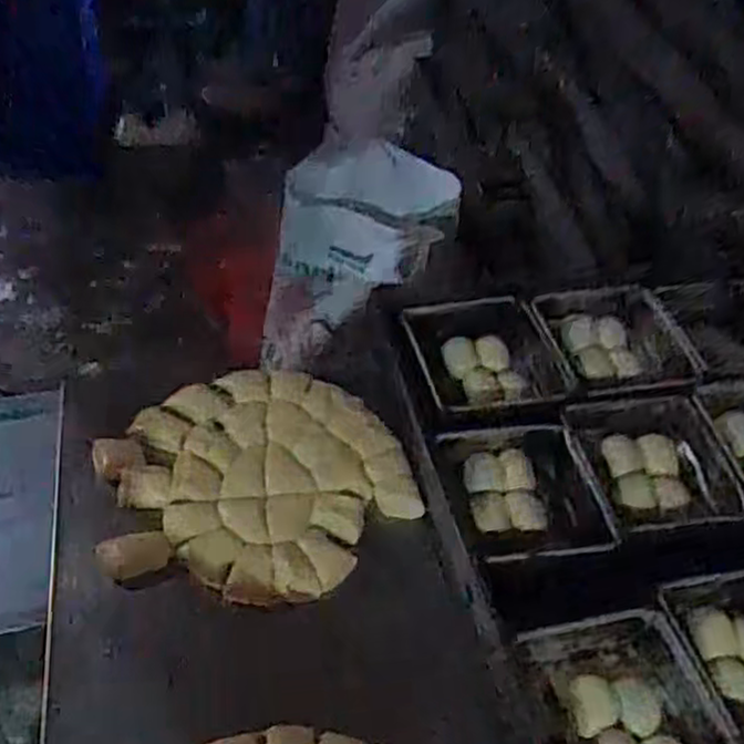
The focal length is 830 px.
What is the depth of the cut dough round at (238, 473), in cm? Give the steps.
Endpoints: (94, 471), (411, 471)
Real size ≈ 23.7 cm
Size in the image = 411 − 94 = 317 px
Distance = focal length × real size ÷ size in the image = 830 × 23.7 ÷ 317 = 62.1 cm
